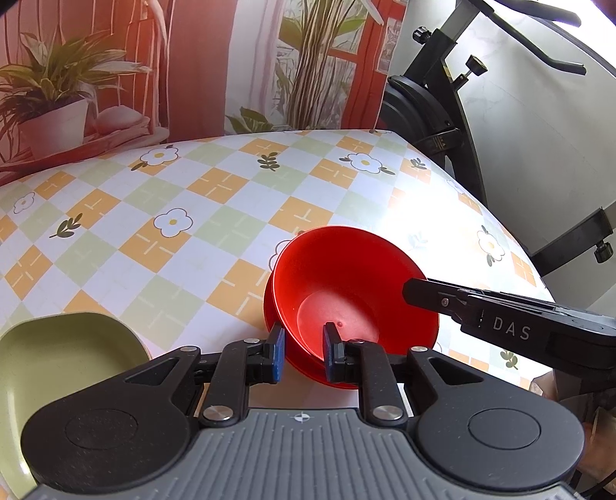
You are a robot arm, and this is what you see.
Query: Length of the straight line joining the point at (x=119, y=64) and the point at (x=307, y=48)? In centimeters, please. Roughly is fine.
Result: Straight line: 36cm.
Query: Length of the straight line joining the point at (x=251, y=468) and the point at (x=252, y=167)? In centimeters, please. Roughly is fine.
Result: Straight line: 37cm.
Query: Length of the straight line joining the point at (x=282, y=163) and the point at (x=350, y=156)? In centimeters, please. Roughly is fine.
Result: Straight line: 12cm.
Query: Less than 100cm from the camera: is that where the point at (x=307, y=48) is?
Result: Yes
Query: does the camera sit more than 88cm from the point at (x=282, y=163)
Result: No
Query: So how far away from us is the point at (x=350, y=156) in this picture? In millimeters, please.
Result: About 437mm.
